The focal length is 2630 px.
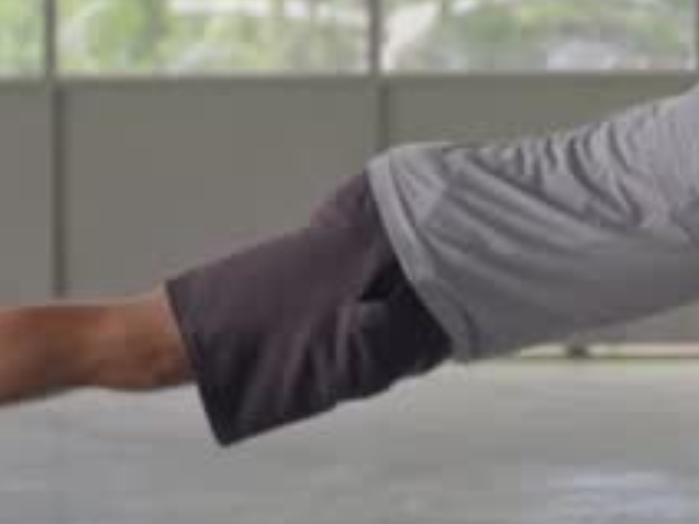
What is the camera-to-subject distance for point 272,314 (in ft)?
10.6

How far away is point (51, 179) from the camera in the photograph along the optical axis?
13007mm

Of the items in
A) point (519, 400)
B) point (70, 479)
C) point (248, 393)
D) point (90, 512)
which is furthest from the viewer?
point (519, 400)

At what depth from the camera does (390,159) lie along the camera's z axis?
3.36m

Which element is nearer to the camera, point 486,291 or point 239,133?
point 486,291

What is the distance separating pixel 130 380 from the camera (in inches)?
129

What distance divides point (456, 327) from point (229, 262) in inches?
11.6

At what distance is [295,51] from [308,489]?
25.9 ft

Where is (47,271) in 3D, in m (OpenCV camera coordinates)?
(-1.46, 0.05, 12.98)

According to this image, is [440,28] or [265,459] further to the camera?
[440,28]

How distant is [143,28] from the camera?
1293 cm

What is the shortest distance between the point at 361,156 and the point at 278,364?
949 centimetres

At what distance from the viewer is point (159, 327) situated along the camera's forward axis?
10.6 ft

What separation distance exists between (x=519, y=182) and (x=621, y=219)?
0.14 m

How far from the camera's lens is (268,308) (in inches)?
127

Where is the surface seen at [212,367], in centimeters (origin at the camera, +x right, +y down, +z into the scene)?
(-17, 13, 323)

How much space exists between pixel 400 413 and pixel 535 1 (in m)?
5.04

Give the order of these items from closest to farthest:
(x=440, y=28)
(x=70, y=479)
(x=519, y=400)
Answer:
1. (x=70, y=479)
2. (x=519, y=400)
3. (x=440, y=28)

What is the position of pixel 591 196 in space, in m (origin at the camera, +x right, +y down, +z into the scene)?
(0.30, -0.08, 3.28)

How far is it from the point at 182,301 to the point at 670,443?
3.14 m

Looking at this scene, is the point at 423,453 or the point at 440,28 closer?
the point at 423,453

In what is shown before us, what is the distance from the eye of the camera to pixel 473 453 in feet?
19.7

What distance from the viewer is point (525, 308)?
331 cm
